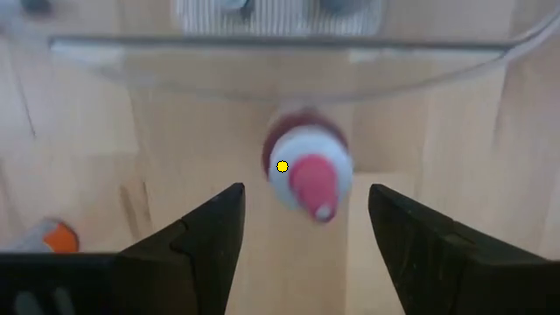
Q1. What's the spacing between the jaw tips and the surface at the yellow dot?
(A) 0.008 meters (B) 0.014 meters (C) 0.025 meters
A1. (C)

